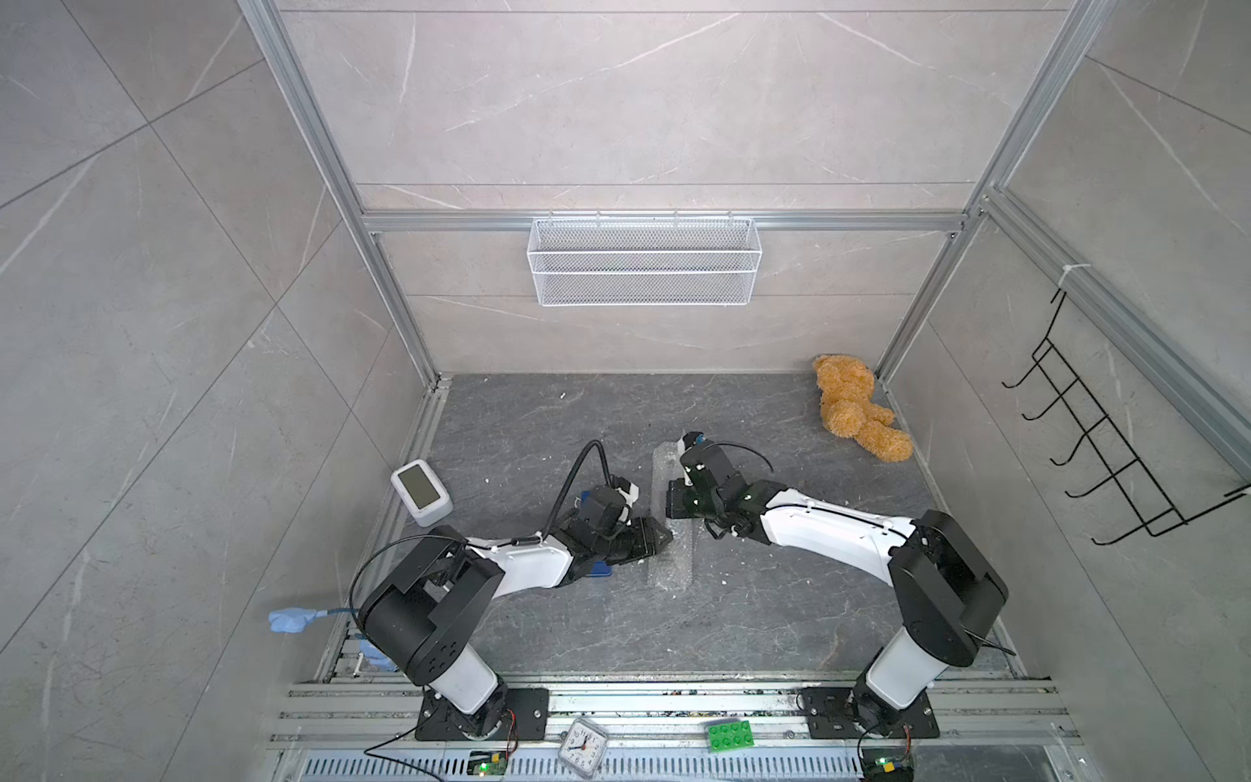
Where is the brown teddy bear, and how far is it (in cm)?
(846, 383), 110.3 cm
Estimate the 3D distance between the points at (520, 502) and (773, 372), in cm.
72.6
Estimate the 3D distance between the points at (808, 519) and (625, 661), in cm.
43.5
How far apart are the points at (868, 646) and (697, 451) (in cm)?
47.6
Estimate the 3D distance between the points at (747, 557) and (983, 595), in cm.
46.4
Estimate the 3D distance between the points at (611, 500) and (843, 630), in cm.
48.8
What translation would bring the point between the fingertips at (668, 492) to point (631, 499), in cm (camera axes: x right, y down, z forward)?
-6.9, 0.6, -3.7
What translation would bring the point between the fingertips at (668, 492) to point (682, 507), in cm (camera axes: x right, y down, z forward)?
1.7, 0.9, -10.0
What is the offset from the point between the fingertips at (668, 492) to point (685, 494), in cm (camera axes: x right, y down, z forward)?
2.2, -1.4, -10.7
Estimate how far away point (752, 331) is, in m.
1.170
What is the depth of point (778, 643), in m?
0.826
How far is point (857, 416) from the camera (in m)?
0.950
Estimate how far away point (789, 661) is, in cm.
80.8
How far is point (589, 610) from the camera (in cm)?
85.7
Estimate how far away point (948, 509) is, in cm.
104.5
